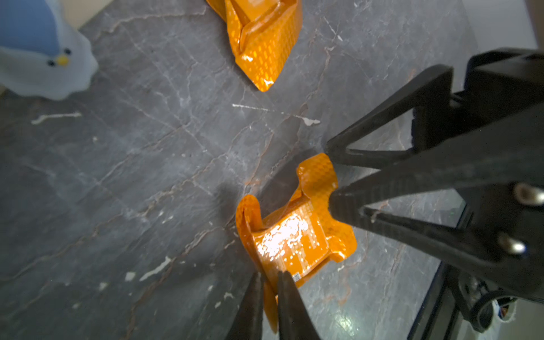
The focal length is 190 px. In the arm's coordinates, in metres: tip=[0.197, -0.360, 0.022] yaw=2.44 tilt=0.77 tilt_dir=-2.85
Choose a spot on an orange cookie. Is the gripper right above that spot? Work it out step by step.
Orange cookie: at (291, 238)
Where the gripper would land: (270, 279)
Error right in the picture ≈ 0.011 m
Error up in the picture ≈ 0.017 m
Picture right, in the arm's axes = (cos(yaw), sin(yaw)) = (cos(2.44), sin(2.44)) = (-0.764, 0.645)
Picture up, in the arm's axes = (-sin(yaw), cos(yaw)) = (-0.645, -0.764)
Move = error right × picture right + error up × picture up = 0.011 × (-0.764, 0.645) + 0.017 × (-0.645, -0.764) = (-0.019, -0.006) m
New position = tip + move = (0.197, -0.360) + (-0.019, -0.006) = (0.178, -0.366) m
Distance to move = √((-0.019)² + (-0.006)²) = 0.01992 m
Lined up (within 0.02 m)? 0.01992 < 0.02, so yes
